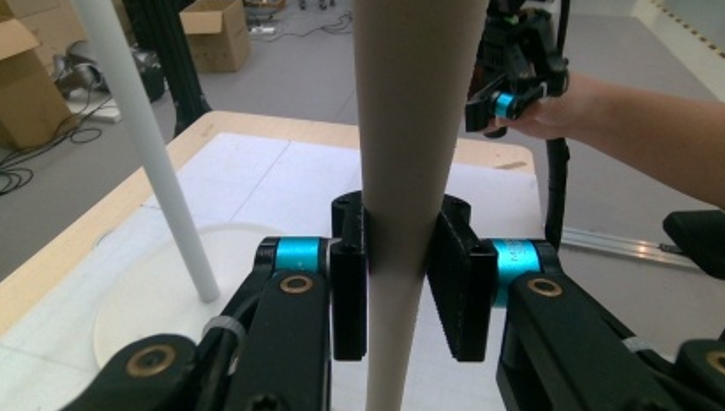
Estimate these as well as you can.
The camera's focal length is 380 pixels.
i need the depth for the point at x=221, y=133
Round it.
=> 0.64m
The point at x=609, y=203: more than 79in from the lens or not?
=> no
